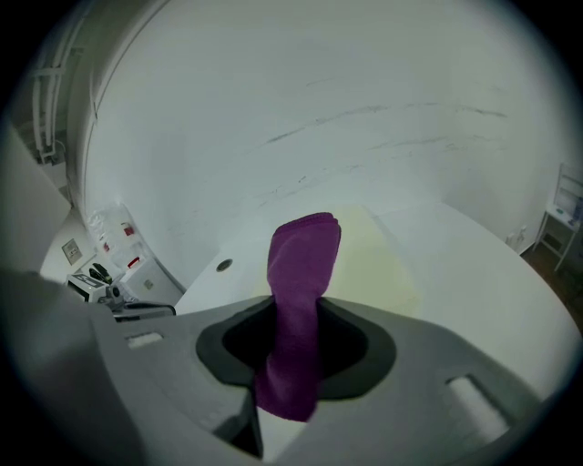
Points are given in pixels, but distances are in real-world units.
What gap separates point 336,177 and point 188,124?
535 mm

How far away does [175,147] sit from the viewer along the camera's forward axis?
38.1cm

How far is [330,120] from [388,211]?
32.6cm

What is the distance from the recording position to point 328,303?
8.9 centimetres

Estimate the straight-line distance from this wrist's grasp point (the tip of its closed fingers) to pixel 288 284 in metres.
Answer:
0.014

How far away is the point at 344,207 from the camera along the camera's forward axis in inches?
16.30

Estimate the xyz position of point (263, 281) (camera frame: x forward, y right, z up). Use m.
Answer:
(0.349, -0.076, -0.136)

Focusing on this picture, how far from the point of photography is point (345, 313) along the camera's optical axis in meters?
0.071

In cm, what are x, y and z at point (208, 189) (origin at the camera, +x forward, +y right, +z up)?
(45.4, -31.3, 15.2)

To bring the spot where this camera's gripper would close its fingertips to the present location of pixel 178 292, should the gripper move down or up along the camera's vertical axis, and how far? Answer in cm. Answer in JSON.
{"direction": "down", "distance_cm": 45.9}

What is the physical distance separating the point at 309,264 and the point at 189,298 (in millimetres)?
472

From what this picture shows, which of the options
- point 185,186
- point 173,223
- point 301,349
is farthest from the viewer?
point 173,223

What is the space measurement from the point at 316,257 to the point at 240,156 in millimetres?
414

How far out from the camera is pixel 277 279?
106 mm

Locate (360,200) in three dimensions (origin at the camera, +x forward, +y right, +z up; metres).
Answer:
(0.394, 0.209, 0.093)

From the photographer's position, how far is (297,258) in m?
0.109

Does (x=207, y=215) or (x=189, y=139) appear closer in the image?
(x=189, y=139)

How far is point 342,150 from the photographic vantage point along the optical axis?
13.15 inches

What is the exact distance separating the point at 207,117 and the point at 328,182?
441 mm

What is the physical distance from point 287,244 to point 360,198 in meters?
0.364

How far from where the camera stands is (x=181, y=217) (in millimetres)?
542

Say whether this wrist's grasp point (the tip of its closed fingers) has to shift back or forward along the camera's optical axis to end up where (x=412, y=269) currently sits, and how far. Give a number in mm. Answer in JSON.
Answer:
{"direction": "forward", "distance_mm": 107}

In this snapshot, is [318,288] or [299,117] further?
[299,117]

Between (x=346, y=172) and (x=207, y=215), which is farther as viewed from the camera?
(x=207, y=215)

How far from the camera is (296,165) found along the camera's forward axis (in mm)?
375

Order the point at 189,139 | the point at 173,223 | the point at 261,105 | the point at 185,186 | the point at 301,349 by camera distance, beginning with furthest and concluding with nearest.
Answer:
the point at 173,223 > the point at 185,186 > the point at 189,139 > the point at 261,105 > the point at 301,349

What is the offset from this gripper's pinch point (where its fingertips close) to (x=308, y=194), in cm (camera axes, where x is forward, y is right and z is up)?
(30.6, 5.6, 16.5)
